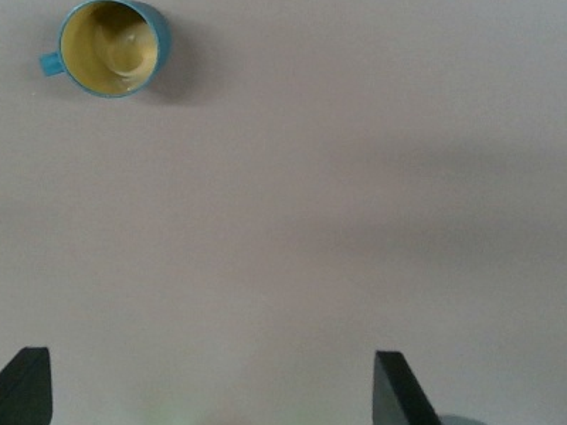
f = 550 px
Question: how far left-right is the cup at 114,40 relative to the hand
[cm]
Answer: left 12.4 cm

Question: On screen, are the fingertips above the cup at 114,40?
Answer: no

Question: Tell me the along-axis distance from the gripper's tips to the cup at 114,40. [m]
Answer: around 0.397 m

